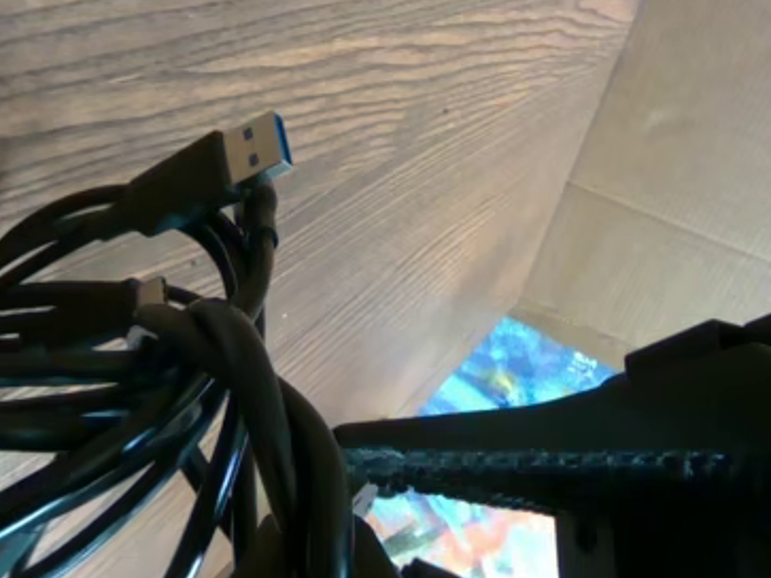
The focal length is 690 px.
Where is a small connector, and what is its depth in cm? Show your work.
Pixel: (255, 141)
Edges: (229, 160), (285, 141)
Span in pixels = √((285 - 229)² + (160 - 141)²) = 59 px
Actual span ≈ 1.2 cm
Distance from the camera = focal length · actual span / span in pixels = 690 · 1.2 / 59 = 14.0 cm
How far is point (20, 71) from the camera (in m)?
0.169
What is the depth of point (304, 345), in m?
0.401
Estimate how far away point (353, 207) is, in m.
0.368
